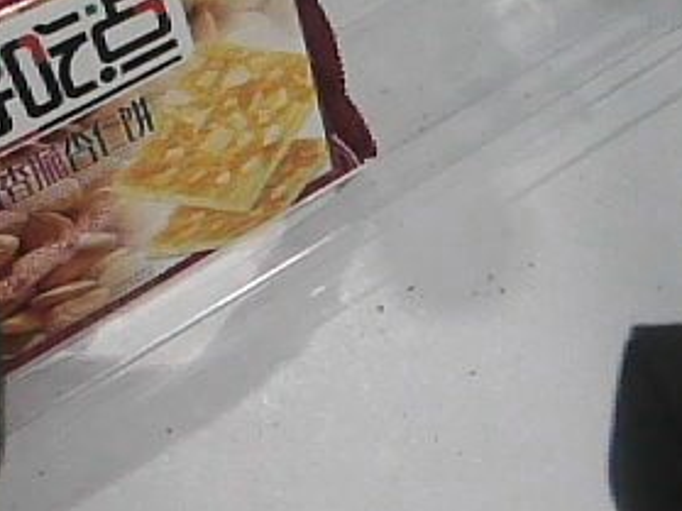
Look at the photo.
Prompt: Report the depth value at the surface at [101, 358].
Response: 15.4 inches

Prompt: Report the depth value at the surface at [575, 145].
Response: 17.1 inches

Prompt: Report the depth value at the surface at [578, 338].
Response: 15.6 inches

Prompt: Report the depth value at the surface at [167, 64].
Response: 13.1 inches

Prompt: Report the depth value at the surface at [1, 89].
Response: 12.1 inches

